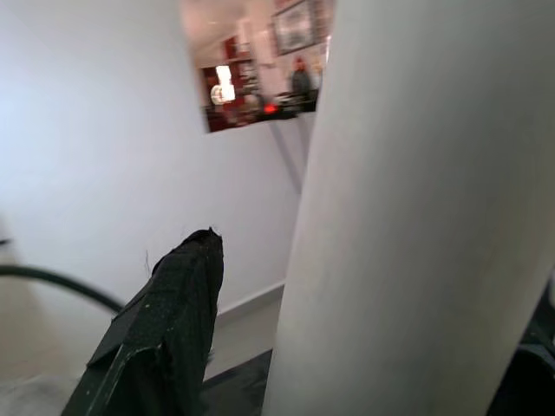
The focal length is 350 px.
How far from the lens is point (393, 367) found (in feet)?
0.202

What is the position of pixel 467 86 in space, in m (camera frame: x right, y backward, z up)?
(0.028, -0.051, 0.017)

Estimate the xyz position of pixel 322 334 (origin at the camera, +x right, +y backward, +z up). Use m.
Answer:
(0.008, -0.064, -0.024)

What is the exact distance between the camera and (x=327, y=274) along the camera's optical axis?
6.2cm

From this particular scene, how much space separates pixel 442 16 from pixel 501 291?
45mm

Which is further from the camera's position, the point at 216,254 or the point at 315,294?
the point at 216,254

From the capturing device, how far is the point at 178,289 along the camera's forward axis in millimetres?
72

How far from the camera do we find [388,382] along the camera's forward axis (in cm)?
6.2

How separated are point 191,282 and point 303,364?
2.9 cm

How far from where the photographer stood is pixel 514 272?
0.189 ft

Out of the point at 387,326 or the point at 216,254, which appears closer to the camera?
the point at 387,326

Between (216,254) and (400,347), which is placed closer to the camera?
(400,347)

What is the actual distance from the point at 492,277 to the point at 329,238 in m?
0.027

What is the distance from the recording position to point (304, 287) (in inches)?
2.62

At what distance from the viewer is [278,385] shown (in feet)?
0.242

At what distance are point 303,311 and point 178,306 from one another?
0.080 feet

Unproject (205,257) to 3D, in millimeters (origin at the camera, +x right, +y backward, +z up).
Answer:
(-19, -91, -14)

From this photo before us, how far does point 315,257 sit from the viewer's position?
64 millimetres

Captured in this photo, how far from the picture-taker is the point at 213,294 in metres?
0.090

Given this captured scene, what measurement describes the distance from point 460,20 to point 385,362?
0.057 metres
